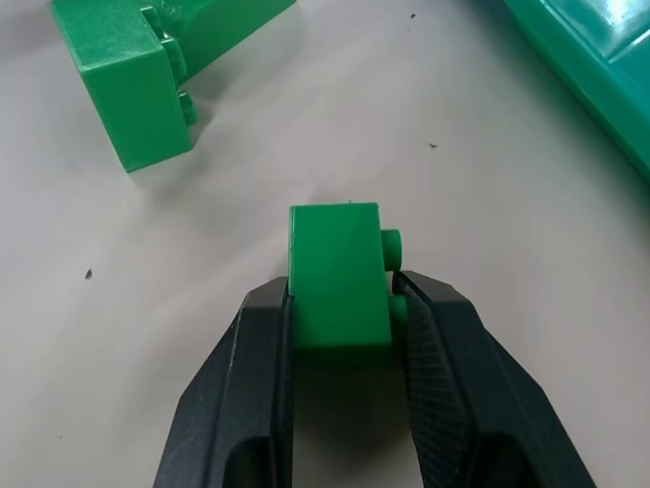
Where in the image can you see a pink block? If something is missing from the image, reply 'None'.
None
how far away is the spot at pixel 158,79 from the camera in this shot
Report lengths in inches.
4.4 inches
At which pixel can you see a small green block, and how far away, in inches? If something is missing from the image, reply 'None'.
336,279, 3.4 inches
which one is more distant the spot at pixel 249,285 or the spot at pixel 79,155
The spot at pixel 79,155
